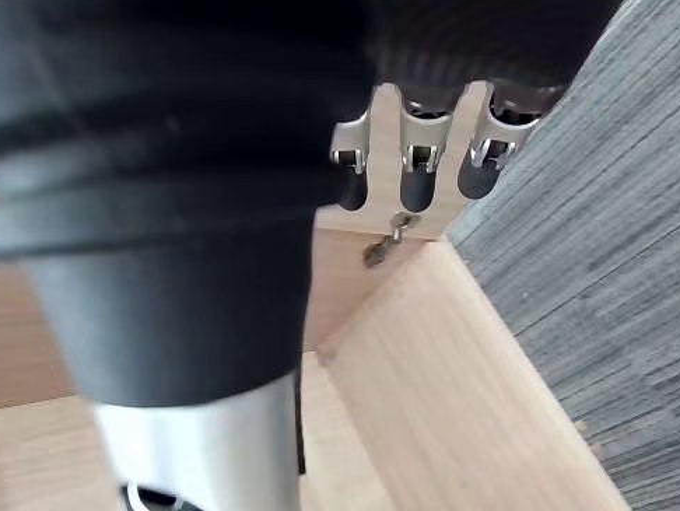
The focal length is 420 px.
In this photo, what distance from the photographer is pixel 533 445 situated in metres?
0.56

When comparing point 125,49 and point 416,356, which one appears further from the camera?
point 416,356

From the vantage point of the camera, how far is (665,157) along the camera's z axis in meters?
0.52

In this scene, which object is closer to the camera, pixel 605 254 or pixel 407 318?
pixel 605 254

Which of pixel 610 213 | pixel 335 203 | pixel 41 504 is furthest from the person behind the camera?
pixel 610 213

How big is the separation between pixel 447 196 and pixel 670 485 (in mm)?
482

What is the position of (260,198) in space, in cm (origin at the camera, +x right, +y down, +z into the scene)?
(-1.0, -0.7, 5.4)

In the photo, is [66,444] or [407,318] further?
[407,318]

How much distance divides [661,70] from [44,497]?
2.936 feet

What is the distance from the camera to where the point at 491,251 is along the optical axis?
67.6 cm

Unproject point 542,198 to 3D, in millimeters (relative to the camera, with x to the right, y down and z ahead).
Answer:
(298, -84, 624)

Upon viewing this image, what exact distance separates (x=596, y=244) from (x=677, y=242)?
90 mm

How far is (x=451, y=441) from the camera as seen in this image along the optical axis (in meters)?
0.65

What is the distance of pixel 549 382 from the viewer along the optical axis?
609 mm

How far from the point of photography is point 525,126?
142 millimetres

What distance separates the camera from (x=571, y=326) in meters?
0.59

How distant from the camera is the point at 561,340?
59.9cm

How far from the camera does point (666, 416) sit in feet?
1.66

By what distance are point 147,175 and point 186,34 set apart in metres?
0.01

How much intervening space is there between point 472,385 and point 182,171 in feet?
2.15

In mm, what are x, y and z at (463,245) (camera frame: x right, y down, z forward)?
(209, -16, 711)

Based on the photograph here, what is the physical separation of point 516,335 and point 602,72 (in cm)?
37.9

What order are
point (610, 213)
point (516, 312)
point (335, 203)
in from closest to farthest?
1. point (335, 203)
2. point (610, 213)
3. point (516, 312)
